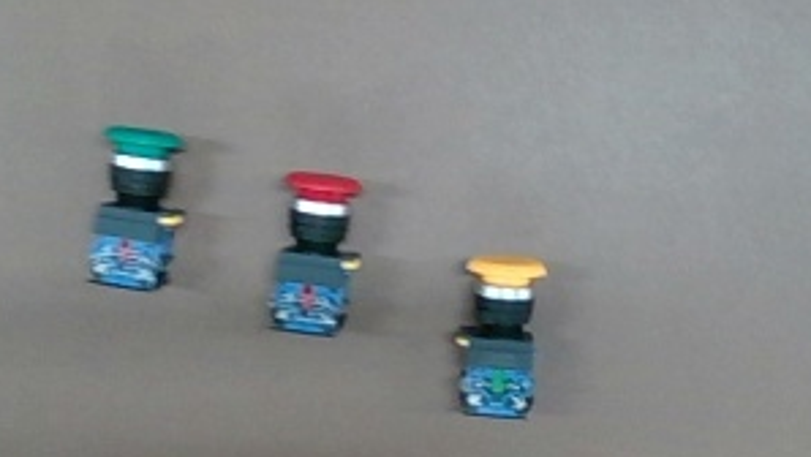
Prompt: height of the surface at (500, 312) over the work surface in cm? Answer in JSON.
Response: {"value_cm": 2.7}

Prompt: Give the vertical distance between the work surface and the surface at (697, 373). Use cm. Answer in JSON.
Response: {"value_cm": 0.0}

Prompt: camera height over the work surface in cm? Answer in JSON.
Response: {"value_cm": 54.1}

